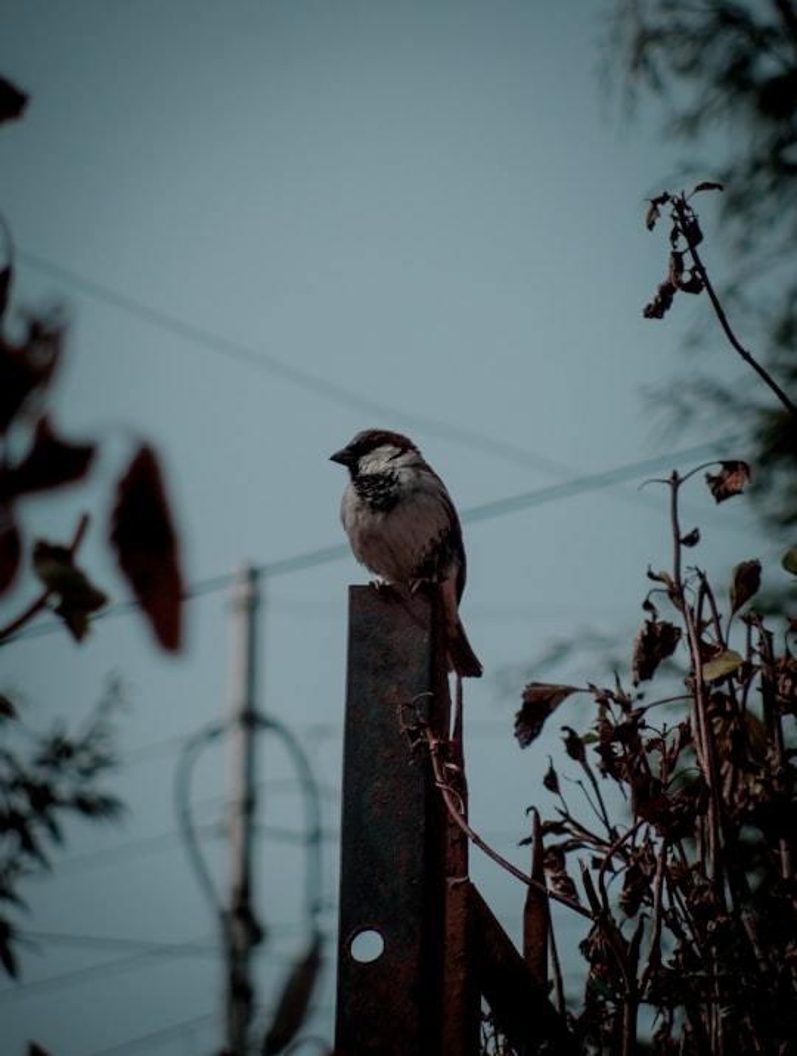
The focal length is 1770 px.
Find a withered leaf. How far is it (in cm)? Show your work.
Pixel: (149, 546)
Edges: (139, 449), (167, 649)
Size in pixels = √((167 − 139)² + (649 − 449)²) = 202 px
Actual size ≈ 7.8 cm
Distance = focal length × actual size ÷ size in pixels = 1770 × 7.8 ÷ 202 = 68.3 cm
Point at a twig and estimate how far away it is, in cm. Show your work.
Pixel: (464, 825)
Edges: (405, 705), (588, 919)
Size in pixels = √((588 − 405)² + (919 − 705)²) = 282 px
Actual size ≈ 15.4 cm
Distance = focal length × actual size ÷ size in pixels = 1770 × 15.4 ÷ 282 = 96.7 cm
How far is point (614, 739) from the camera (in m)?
1.054
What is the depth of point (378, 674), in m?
0.999
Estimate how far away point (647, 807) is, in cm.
102.4
